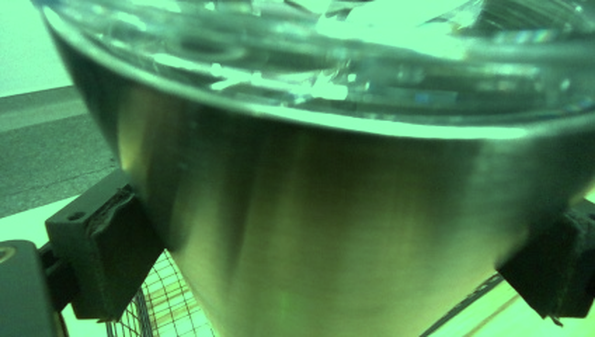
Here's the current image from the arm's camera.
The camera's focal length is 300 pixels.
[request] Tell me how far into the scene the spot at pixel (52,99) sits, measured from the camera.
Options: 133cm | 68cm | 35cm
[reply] 133cm
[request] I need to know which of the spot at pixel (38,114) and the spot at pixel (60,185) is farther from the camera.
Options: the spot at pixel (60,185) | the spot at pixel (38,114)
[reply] the spot at pixel (38,114)
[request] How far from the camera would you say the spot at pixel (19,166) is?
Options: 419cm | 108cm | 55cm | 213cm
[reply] 108cm
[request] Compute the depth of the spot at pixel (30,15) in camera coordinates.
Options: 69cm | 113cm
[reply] 113cm
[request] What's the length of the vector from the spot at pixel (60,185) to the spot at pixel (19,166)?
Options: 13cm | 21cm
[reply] 21cm
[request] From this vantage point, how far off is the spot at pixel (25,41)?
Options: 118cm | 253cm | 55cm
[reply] 118cm
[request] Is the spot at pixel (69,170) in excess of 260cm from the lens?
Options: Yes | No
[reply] No
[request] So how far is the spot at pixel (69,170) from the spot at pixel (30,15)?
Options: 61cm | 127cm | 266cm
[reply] 61cm
